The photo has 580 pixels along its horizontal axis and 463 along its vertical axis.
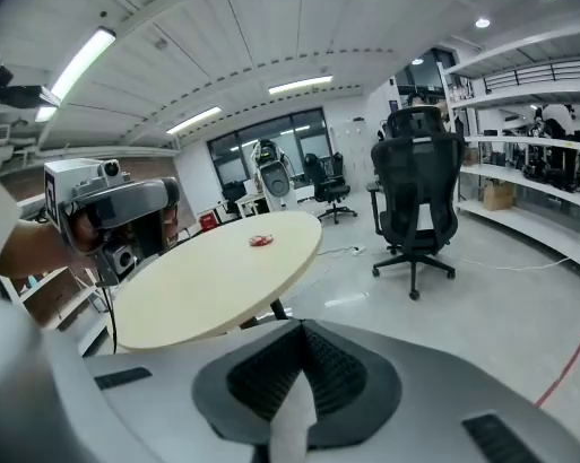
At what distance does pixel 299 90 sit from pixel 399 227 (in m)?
4.566

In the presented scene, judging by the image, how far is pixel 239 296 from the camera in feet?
1.257

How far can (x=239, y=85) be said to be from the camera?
2481 mm

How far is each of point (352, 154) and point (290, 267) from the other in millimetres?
4714

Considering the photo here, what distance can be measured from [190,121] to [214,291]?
3.841 m

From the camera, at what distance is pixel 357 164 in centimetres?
433.9

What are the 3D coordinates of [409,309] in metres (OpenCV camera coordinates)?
(0.799, 0.528, 0.931)

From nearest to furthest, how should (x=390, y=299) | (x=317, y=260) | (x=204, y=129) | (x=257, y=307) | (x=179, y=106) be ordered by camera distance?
1. (x=257, y=307)
2. (x=390, y=299)
3. (x=317, y=260)
4. (x=179, y=106)
5. (x=204, y=129)

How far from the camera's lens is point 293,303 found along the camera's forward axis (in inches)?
53.90

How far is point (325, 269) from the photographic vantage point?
5.501ft

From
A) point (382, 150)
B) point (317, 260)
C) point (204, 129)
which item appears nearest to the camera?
point (382, 150)

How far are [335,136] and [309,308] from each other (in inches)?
172.78

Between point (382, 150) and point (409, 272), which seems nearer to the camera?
point (382, 150)

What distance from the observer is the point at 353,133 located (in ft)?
13.363

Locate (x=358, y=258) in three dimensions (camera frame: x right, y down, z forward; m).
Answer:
(0.710, 0.275, 1.669)

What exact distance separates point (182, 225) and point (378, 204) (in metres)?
5.020

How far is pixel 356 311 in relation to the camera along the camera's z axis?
1095mm

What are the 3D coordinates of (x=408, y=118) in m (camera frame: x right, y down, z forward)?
(0.576, -0.571, 0.648)

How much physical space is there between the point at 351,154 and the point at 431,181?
4.046m

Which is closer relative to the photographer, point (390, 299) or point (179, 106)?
point (390, 299)

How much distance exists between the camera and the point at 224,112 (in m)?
3.837

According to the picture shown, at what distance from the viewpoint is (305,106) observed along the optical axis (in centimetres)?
427.5

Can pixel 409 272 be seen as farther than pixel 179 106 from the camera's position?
No
